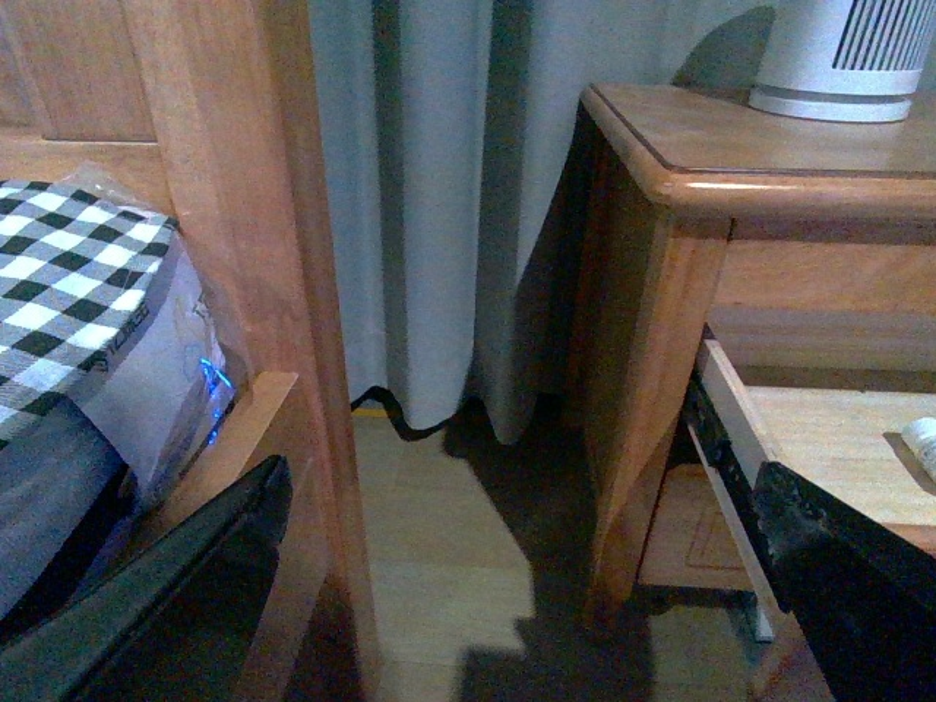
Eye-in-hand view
In this image, how far are the gripper's fingertips from the checked cloth at x=73, y=278? No need to be exact.
Answer: 211 mm.
distance left right from fingers to the nightstand at x=644, y=322? No need to be exact.
Answer: 117 mm to the right.
Ignoring left-right and up-down, how far ahead of the fingers along the gripper's pointing direction is the bottle at x=922, y=448? No need to be exact.
Answer: 205 mm.
